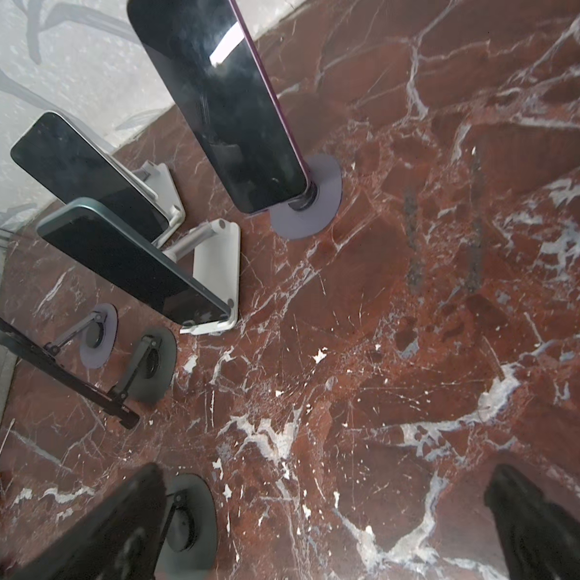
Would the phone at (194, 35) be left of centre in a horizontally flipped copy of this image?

no

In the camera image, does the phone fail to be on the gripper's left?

no

